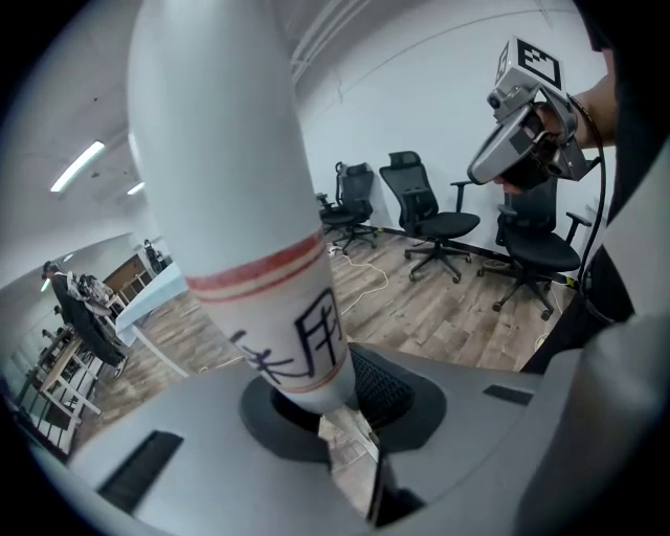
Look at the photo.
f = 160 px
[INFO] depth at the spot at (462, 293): 39.1 in
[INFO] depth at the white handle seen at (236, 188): 1.1 in
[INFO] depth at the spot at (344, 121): 70.9 in
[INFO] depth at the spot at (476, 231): 48.2 in
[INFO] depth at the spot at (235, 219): 1.1 in
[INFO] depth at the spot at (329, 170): 103.8 in
